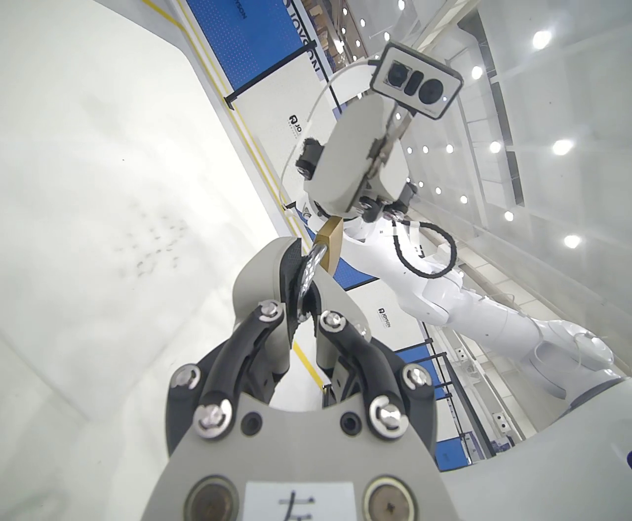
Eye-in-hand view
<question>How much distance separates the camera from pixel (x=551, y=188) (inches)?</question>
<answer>219.6</answer>
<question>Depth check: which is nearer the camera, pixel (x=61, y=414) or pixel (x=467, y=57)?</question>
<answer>pixel (x=61, y=414)</answer>
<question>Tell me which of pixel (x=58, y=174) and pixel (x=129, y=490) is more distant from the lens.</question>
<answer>pixel (x=58, y=174)</answer>
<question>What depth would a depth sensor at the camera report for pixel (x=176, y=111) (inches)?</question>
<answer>15.0</answer>
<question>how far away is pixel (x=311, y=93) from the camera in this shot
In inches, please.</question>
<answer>99.2</answer>
